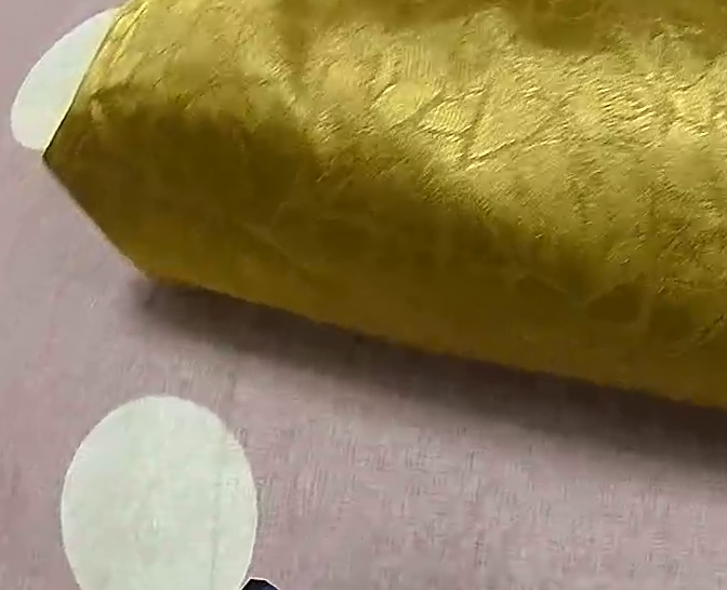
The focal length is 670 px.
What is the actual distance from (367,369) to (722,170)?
106mm

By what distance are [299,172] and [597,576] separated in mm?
123

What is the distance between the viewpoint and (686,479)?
0.156 metres

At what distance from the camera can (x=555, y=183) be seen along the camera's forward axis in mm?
128

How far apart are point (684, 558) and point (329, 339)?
11.5 cm

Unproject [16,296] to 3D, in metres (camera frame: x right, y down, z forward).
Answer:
(-0.130, -0.004, 0.223)

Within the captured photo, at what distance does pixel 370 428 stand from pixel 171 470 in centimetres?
6.2

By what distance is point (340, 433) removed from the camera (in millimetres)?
179

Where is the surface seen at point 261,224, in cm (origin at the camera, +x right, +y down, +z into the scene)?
(-2.4, -1.7, 15.3)

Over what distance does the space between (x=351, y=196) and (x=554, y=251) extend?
0.145 feet

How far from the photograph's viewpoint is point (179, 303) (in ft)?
0.674

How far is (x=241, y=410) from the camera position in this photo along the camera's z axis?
0.188 metres

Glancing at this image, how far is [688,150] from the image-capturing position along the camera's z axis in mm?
122

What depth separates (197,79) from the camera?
14.5 cm

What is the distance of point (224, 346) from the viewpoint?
0.196m

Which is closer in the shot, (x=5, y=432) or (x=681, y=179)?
(x=681, y=179)

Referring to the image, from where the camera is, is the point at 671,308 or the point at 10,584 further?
the point at 10,584

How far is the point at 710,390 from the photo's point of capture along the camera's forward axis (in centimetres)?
13.7

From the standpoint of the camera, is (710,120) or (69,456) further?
(69,456)

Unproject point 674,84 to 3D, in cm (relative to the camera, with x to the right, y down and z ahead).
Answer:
(6.3, -4.7, 12.7)

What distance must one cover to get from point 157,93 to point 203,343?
8.0 cm
